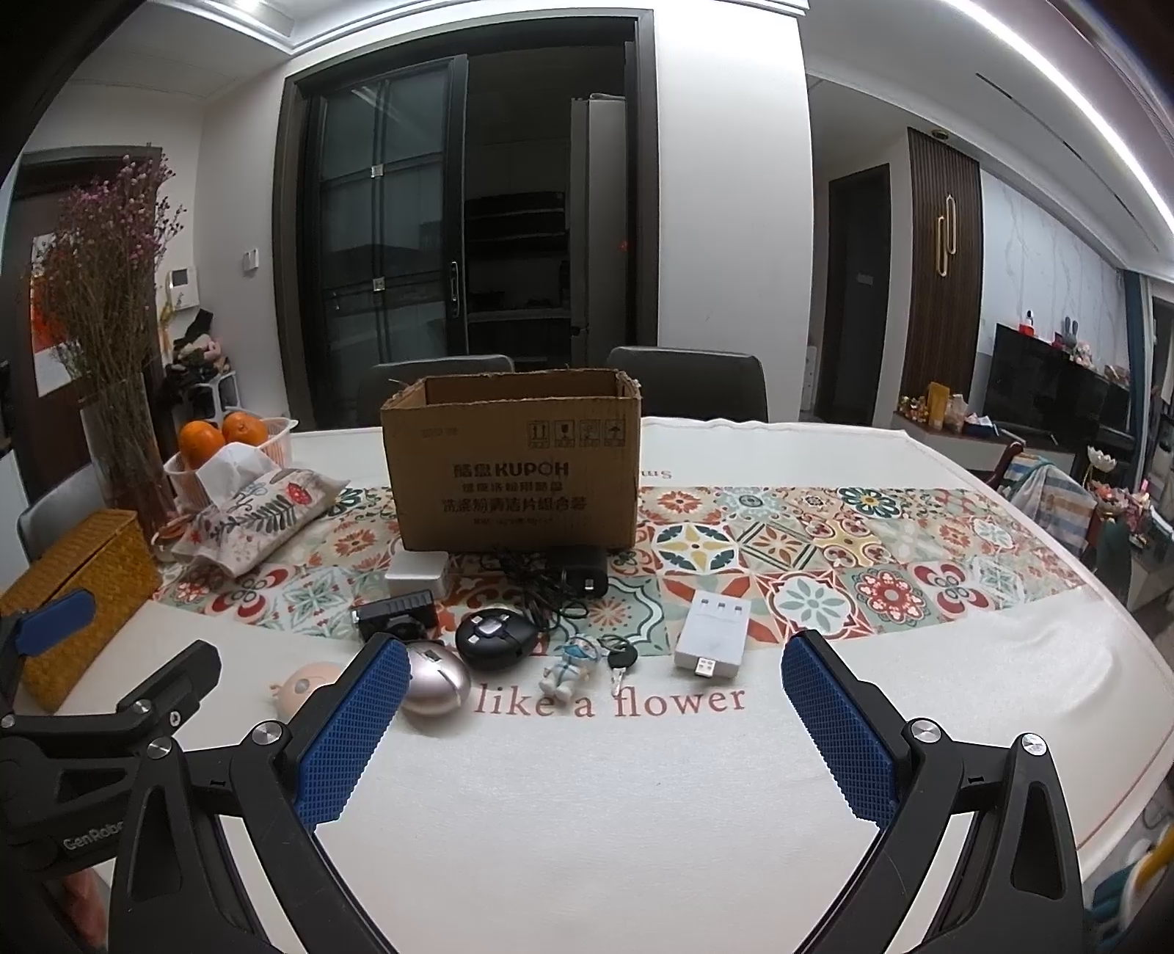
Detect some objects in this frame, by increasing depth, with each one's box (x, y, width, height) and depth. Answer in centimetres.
- pink computer mouse: [270, 662, 73, 61]; 22.6 cm
- astronaut keychain: [539, 636, 61, 68]; 27.9 cm
- black computer mouse: [456, 607, 85, 65]; 29.6 cm
- white power adapter: [674, 591, 77, 86]; 30.4 cm
- astronaut keychain: [599, 635, 39, 63]; 30.8 cm
- black power adapter: [545, 545, 63, 55]; 36.4 cm
- white small box: [384, 549, 66, 53]; 36.9 cm
- brown cardboard box: [382, 369, 258, 183]; 38.8 cm
- orange fruit: [222, 411, 47, 35]; 51.8 cm

